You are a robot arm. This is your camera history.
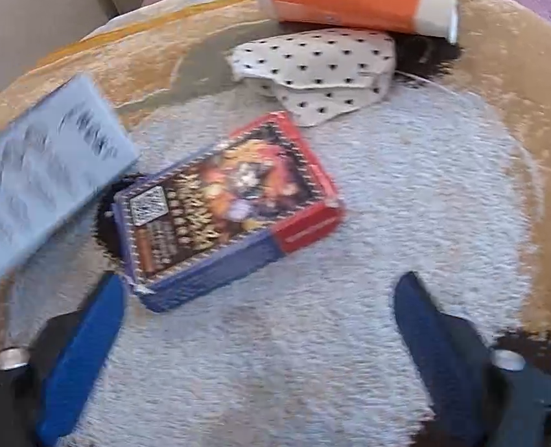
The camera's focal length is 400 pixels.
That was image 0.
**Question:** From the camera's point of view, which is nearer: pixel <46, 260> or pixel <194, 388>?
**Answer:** Pixel <194, 388>.

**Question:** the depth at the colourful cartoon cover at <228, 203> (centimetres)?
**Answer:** 17.4 cm.

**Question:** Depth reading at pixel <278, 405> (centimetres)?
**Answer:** 14.2 cm.

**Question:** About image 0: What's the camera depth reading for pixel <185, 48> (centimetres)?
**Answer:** 27.1 cm.

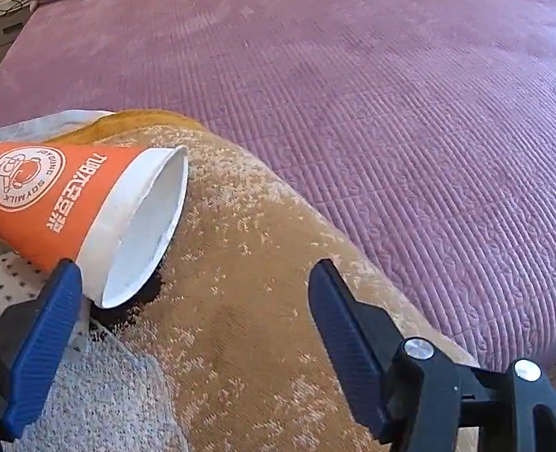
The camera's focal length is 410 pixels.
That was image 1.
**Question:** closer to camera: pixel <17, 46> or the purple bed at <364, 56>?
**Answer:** The purple bed at <364, 56>.

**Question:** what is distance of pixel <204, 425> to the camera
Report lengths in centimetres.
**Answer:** 15.2 cm.

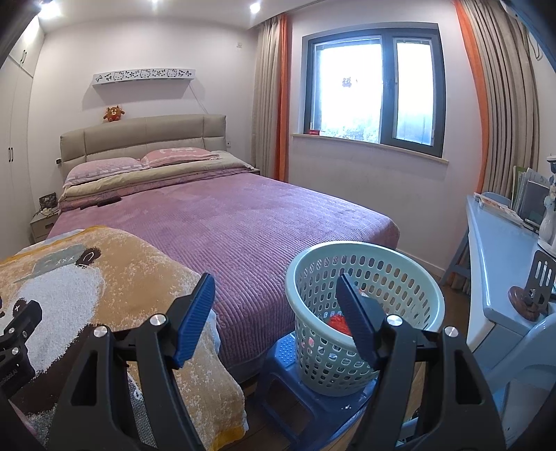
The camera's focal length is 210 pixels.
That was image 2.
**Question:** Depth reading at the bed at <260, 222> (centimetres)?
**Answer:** 90.7 cm.

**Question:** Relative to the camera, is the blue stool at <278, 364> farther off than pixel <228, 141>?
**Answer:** Nope.

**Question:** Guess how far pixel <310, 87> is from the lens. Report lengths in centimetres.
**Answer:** 201.9 cm.

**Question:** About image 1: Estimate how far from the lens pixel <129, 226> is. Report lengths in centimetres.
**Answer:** 15.8 cm.

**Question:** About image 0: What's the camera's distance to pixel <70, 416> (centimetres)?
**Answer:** 7.5 cm.

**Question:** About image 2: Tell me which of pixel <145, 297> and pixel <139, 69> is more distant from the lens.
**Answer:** Pixel <139, 69>.

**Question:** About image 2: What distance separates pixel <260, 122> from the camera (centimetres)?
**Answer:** 241.1 cm.

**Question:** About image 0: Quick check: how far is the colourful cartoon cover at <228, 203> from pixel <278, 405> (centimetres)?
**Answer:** 8.8 cm.

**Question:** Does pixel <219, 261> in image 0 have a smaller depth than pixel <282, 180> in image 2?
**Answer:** Yep.

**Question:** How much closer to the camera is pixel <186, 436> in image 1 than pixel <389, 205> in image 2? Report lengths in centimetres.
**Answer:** 149.5 cm.

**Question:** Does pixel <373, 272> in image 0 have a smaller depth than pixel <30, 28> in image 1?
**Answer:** Yep.

